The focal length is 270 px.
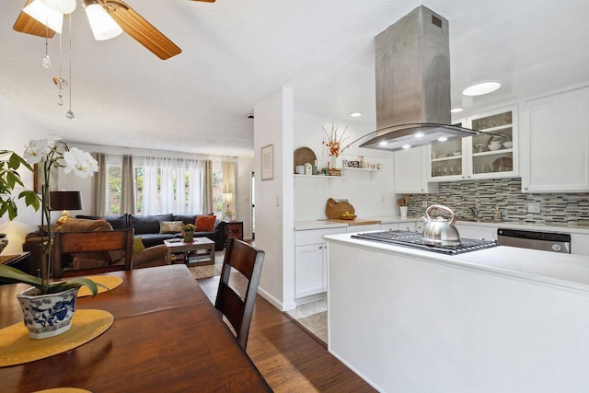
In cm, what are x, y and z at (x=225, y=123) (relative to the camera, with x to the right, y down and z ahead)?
(-107, -113, 415)

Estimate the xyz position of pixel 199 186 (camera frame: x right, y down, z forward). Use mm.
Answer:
(-2491, -265, 6965)

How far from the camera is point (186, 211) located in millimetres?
6785

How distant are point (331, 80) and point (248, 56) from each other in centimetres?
84

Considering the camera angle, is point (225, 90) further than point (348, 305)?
Yes

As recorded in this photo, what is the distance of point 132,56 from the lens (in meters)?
2.16

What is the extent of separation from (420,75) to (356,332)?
1677 millimetres

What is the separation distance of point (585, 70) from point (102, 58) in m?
4.16

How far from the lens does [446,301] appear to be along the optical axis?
4.18 feet

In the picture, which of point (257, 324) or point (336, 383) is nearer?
point (336, 383)

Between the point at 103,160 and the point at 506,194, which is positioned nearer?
the point at 506,194

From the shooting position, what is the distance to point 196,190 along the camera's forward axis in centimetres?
693

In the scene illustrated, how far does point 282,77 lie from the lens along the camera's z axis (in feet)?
8.27

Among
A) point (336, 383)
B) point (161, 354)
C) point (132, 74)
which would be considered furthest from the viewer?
point (132, 74)

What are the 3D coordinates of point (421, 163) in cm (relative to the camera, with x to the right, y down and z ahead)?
(183, -48, 383)

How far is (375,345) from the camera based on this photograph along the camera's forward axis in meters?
1.62

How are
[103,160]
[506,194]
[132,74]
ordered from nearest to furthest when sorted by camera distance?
[132,74]
[506,194]
[103,160]

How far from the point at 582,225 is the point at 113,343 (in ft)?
12.5

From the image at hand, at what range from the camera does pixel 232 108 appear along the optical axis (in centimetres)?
340

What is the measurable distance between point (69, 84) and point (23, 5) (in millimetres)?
1174

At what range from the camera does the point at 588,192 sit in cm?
270

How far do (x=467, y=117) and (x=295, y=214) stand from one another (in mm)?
2530

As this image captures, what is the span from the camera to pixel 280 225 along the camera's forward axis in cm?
278
